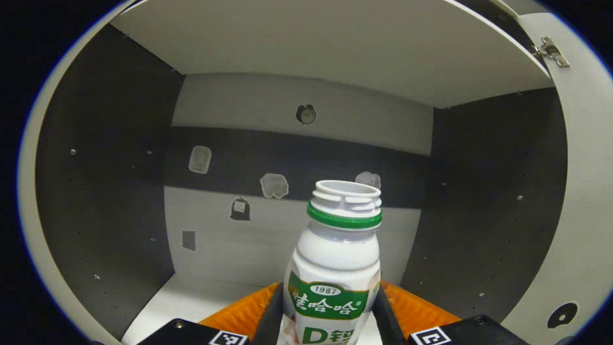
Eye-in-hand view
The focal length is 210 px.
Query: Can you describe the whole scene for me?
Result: A gripper with orange and black parts is at the bottom of a wide-angle view, with a white plastic bottle upright in front of it. Behind is a boxy, cabinet-like space with pale and dark grey panels, and several small patches or stickers are on the back wall.
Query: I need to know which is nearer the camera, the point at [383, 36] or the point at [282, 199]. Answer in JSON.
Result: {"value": "point at [383, 36]"}
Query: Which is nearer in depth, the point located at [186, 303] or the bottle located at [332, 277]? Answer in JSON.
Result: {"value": "bottle"}
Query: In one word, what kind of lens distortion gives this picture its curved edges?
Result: Fisheye
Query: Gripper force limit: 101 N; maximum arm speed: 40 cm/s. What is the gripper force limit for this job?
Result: The gripper force limit is 101 N.
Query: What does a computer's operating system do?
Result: It manages the computer's hardware and lets other programs run on it.
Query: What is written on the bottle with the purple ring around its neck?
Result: The ring is green, not purple.
